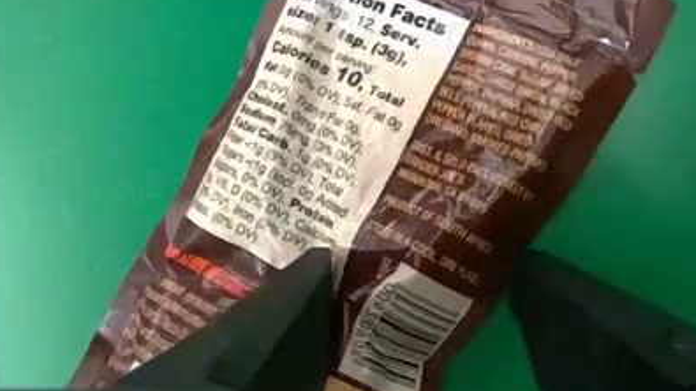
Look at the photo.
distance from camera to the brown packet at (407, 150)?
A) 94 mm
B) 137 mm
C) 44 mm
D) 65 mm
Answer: A) 94 mm
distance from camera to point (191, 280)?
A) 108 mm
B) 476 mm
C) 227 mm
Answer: A) 108 mm
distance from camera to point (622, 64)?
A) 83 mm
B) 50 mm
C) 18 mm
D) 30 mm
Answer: A) 83 mm
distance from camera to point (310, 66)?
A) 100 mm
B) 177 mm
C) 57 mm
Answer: A) 100 mm
